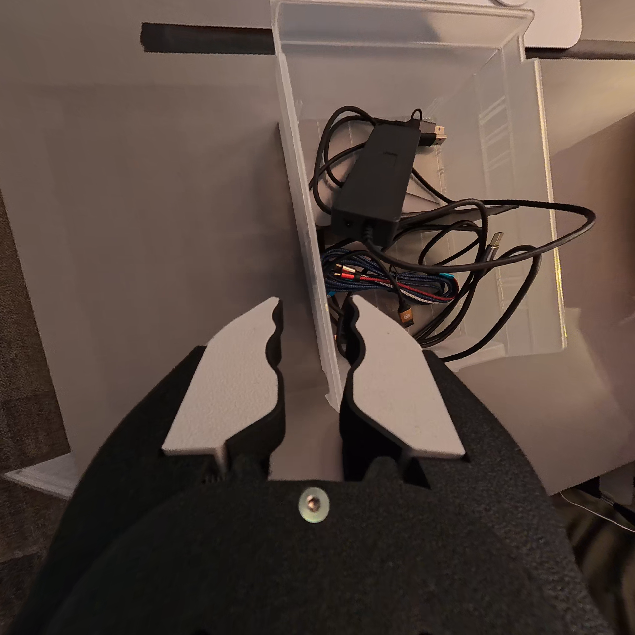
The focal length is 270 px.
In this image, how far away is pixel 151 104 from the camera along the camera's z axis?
9.65 inches

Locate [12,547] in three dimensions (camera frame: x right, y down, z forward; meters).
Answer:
(-0.991, 0.749, 0.866)

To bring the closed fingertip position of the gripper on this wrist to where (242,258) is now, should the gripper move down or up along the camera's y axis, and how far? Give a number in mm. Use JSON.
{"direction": "up", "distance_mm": 51}

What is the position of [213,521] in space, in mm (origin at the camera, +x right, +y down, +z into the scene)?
(-18, 36, 47)

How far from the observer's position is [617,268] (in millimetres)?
383

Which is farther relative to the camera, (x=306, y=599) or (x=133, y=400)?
(x=133, y=400)

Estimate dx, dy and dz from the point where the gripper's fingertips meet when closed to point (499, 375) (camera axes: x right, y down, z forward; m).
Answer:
(0.238, 0.084, 0.202)

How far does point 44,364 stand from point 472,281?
1.205 m

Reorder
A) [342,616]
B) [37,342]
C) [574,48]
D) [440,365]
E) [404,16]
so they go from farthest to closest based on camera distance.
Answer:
[37,342] > [574,48] > [404,16] > [440,365] > [342,616]

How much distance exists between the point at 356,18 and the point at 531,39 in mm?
304

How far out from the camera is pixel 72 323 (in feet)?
0.783

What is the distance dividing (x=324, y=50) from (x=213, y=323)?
248 millimetres

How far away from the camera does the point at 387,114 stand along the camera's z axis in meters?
0.297

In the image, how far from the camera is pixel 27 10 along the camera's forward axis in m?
0.222

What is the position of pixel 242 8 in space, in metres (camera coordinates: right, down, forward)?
(-0.072, -0.301, 0.259)

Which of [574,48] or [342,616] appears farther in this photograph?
[574,48]

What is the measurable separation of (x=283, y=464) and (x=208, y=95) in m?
0.379

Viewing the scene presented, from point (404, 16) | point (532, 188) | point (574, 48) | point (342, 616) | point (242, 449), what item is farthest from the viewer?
point (574, 48)

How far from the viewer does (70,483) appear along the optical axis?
0.393m

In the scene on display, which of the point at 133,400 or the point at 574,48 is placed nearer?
the point at 133,400

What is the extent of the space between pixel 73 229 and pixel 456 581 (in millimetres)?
329

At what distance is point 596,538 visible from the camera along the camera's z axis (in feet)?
1.273

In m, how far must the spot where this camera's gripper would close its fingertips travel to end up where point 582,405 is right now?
0.465

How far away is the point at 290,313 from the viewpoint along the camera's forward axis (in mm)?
282

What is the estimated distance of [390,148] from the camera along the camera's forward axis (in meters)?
0.222

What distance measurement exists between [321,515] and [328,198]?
287mm

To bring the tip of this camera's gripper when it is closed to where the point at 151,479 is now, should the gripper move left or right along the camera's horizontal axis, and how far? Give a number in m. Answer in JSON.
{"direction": "left", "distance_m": 0.034}
